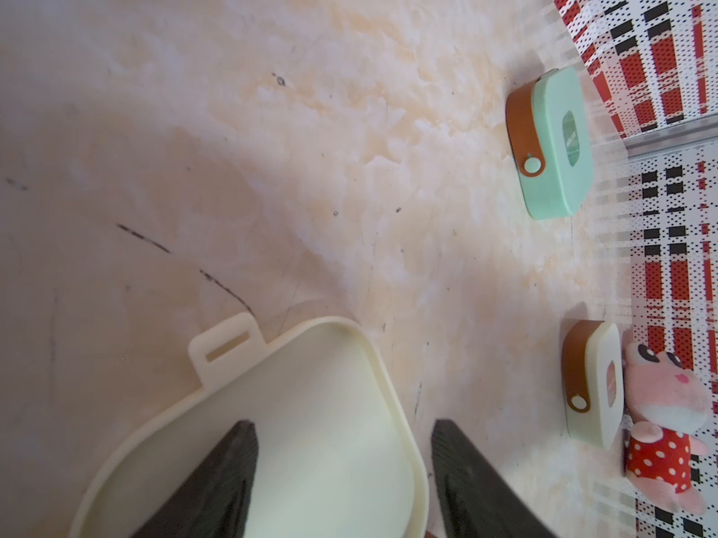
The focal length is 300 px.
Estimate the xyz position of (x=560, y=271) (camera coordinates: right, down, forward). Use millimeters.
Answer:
(201, 2, 316)

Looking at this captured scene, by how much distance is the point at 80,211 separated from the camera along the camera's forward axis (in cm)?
7.2

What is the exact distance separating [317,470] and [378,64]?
0.171m

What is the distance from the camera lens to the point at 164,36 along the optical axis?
86 millimetres

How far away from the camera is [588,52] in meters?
0.466

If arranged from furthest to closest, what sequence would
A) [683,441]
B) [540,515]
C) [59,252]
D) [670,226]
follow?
[670,226]
[683,441]
[540,515]
[59,252]

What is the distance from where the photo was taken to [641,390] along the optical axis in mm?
464

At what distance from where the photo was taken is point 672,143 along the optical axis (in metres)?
0.607

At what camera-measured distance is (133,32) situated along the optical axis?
8.1cm

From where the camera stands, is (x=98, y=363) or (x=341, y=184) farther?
(x=341, y=184)

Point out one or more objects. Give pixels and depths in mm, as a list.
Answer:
- lid [317,418]: 116 mm
- brown strap [521,121]: 236 mm

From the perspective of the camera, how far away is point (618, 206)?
52.0 centimetres

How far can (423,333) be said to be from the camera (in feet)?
0.542

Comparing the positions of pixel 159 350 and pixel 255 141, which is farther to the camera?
pixel 255 141

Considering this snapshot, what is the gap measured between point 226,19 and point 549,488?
0.381 meters

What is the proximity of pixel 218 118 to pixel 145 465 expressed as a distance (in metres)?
0.099

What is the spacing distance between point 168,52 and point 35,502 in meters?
0.114

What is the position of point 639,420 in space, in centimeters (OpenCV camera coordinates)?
(40.9, 20.8, 46.8)
